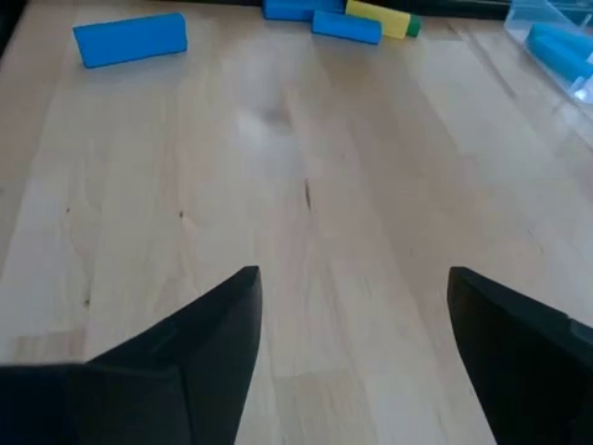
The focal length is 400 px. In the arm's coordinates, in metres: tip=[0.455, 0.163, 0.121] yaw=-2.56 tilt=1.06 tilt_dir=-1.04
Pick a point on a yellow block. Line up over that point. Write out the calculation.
Yellow block: pixel (397, 26)
Spot straight below the gripper: (313, 411)
Error right in the picture ≈ 0.087 m
Error up in the picture ≈ 0.404 m
Picture right, in the arm's axes = (cos(yaw), sin(yaw)) = (cos(-2.56), sin(-2.56)) = (-0.836, -0.549)
Picture up, in the arm's axes = (-sin(yaw), cos(yaw)) = (0.549, -0.836)
Move = error right * picture right + error up * picture up = 0.087 * (-0.836, -0.549) + 0.404 * (0.549, -0.836) = (0.149, -0.386) m
Goal = tip + move = (0.455, 0.163) + (0.149, -0.386) = (0.604, -0.223) m
Length of the move = sqrt(0.149^2 + (-0.386)^2) = 0.414 m
Lined up already (within 0.02 m)? 0.414 >= 0.02, so no
